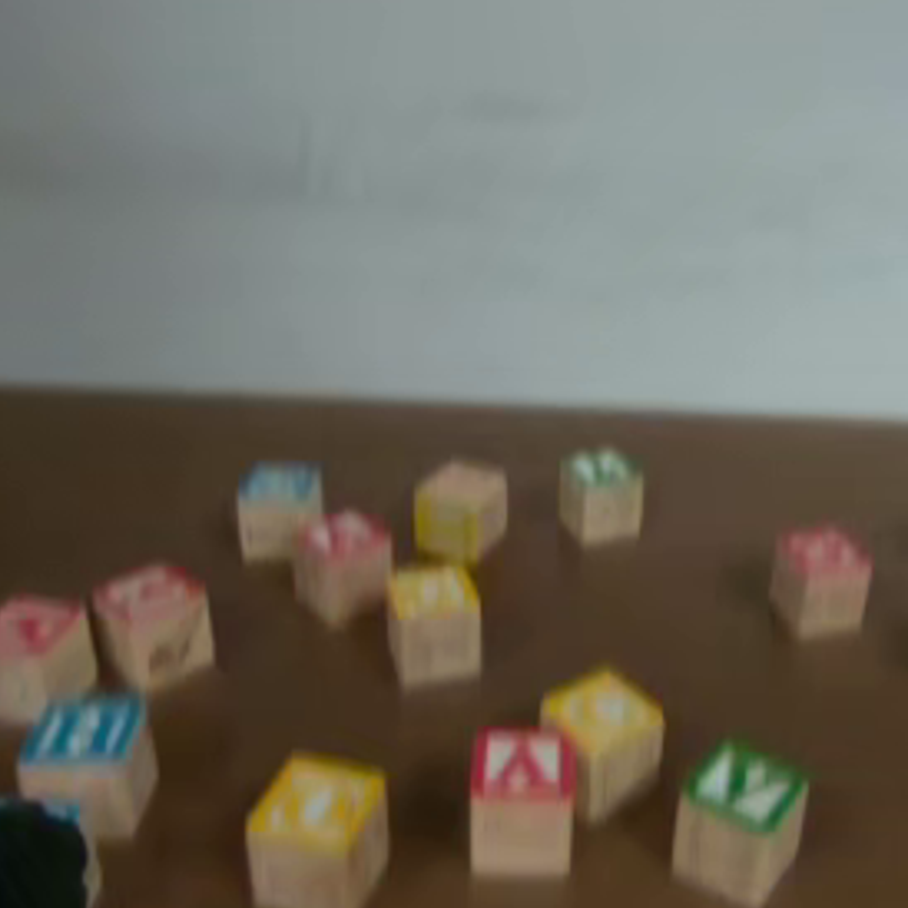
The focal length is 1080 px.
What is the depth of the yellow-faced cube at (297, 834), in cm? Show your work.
Real size ≈ 4.1 cm
Edge pixels: (246, 824), (386, 852)
Size in the image = √((386 − 246)² + (852 − 824)²) = 143 px
Depth = focal length × real size ÷ size in the image = 1080 × 4.1 ÷ 143 = 31.0 cm
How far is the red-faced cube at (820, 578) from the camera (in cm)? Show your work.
Real size ≈ 4.4 cm
Edge pixels: (820, 528), (820, 634)
Size in the image = 634 − 528 = 106 px
Depth = focal length × real size ÷ size in the image = 1080 × 4.4 ÷ 106 = 44.8 cm
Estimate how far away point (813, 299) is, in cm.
60.9
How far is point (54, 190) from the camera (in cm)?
57.6
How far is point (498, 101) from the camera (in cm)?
55.8
